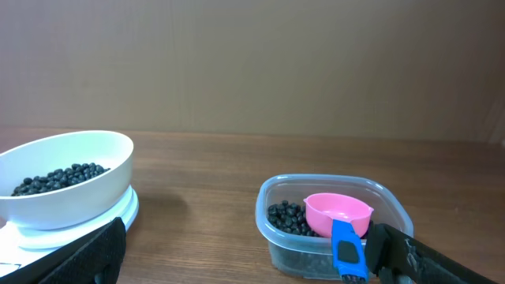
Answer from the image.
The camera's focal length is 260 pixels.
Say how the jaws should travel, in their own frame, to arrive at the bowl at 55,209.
0.203 metres left, 0.103 metres down, 0.137 metres forward.
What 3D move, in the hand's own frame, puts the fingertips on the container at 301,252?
0.050 metres right, 0.133 metres down, 0.112 metres forward.
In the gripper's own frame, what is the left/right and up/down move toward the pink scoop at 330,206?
0.099 metres right, 0.135 metres down.
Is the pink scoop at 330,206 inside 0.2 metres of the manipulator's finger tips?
No.
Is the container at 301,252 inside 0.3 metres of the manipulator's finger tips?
Yes.
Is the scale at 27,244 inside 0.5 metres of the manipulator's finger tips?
Yes.
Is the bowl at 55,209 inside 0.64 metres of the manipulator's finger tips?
Yes.
